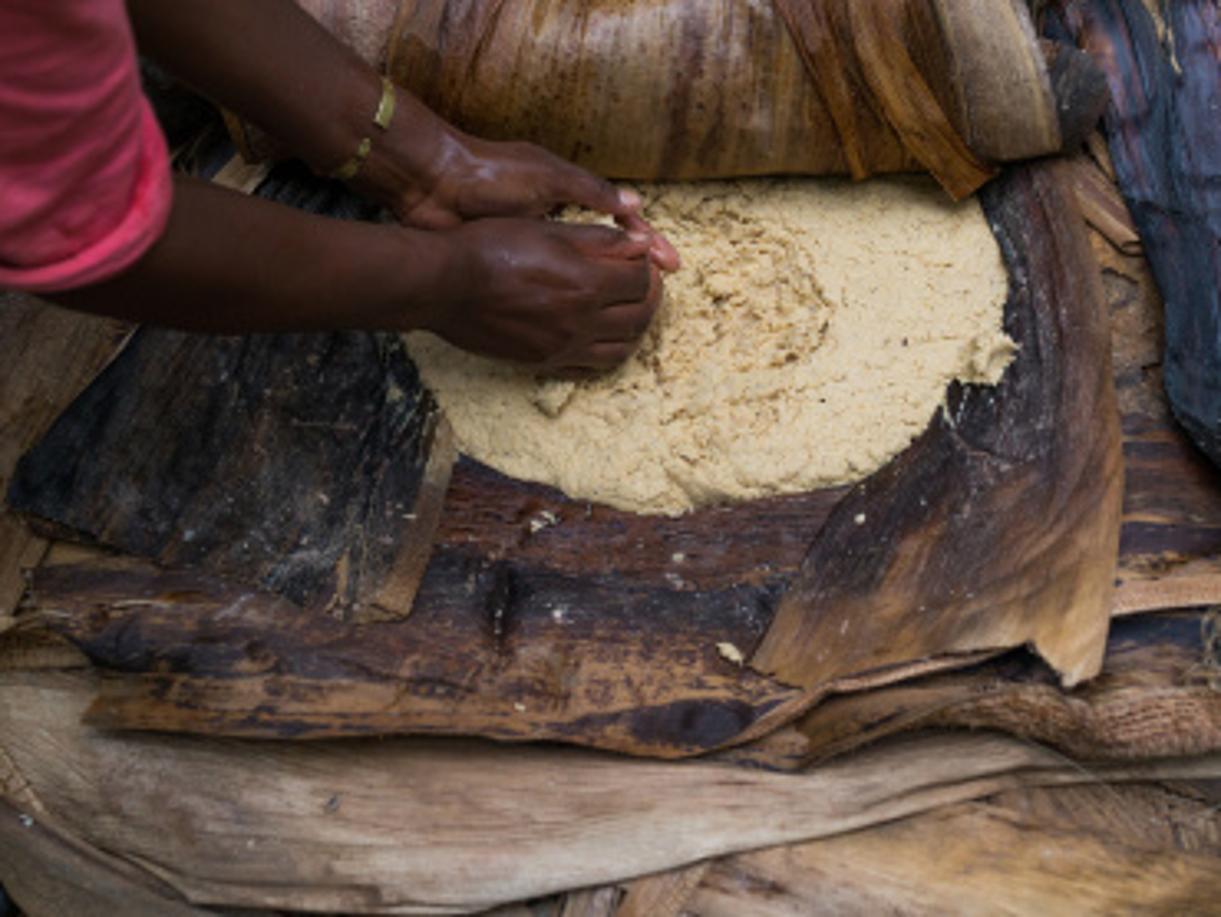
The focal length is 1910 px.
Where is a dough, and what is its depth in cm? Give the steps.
Location: (757, 351)
Edge pixels: (466, 450), (1001, 258)
Apparent size = sqrt((1001 - 466)^2 + (450 - 258)^2) = 568 px
Real size: about 37.7 cm
Distance from the camera = focal length * real size / apparent size = 1910 * 37.7 / 568 = 126.8 cm
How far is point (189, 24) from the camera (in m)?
1.150
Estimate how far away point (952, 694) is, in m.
1.104
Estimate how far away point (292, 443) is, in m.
1.254
